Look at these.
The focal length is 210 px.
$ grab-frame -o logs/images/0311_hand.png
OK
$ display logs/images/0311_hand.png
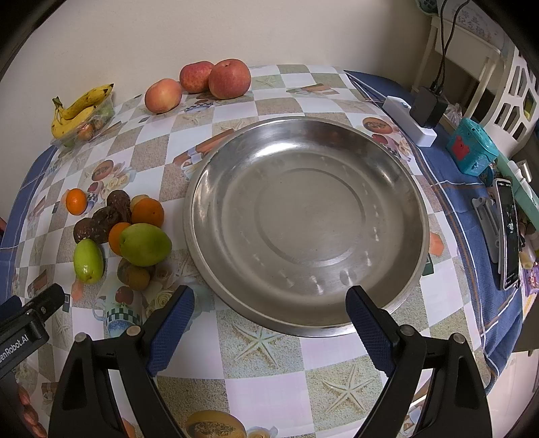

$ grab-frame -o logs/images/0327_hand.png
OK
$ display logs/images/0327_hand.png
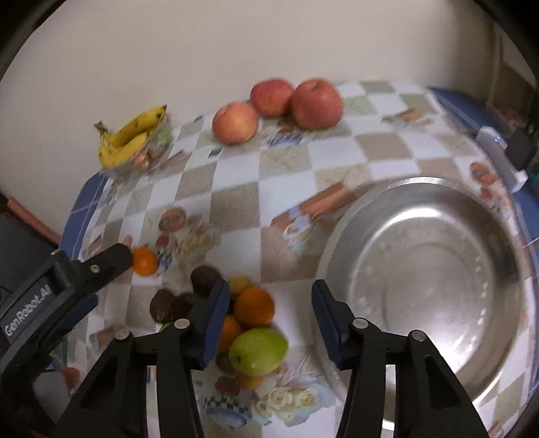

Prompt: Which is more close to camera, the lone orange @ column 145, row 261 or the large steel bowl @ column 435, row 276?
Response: the large steel bowl

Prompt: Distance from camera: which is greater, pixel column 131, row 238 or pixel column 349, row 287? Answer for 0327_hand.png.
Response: pixel column 131, row 238

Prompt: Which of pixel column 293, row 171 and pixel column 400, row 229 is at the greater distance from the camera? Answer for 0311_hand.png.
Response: pixel column 293, row 171

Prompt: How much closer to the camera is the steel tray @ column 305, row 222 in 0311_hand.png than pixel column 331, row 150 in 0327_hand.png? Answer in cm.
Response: 4.2 centimeters

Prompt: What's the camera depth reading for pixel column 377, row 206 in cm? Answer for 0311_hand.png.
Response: about 20.3 centimeters

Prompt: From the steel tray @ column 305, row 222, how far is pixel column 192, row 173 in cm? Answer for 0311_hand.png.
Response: about 14.6 centimeters

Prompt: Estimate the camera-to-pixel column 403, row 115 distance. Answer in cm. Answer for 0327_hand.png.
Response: about 24.9 centimeters

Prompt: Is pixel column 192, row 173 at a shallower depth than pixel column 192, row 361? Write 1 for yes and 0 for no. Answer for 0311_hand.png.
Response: 0

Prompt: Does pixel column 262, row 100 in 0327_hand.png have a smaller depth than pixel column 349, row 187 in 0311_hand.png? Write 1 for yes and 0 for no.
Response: 0

